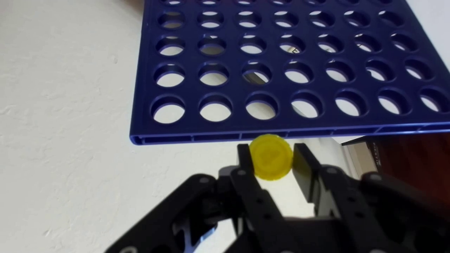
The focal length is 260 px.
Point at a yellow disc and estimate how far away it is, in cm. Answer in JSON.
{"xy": [271, 159], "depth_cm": 16.0}
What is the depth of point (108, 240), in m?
0.239
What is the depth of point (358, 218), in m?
0.086
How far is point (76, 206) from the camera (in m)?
0.229
